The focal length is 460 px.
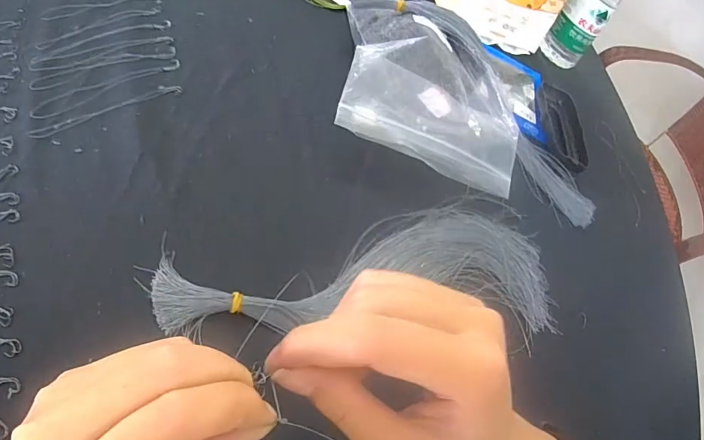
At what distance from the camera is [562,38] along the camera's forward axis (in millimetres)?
520

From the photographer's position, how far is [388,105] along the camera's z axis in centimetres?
36.5

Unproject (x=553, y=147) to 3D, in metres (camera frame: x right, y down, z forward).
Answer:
(0.216, -0.078, 0.451)

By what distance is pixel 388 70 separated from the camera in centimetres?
36.9

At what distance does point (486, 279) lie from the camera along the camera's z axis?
360 mm

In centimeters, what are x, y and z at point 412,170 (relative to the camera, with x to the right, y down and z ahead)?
(5.2, -4.2, 38.8)

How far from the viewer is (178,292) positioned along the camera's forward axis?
0.271 m

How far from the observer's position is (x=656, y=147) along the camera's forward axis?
97.9 cm

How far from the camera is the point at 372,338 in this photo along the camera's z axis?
0.136 m

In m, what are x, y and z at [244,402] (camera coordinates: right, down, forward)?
(-0.028, 0.050, 0.116)

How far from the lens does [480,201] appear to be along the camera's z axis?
0.396 meters

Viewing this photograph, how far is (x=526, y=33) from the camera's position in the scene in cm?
51.0
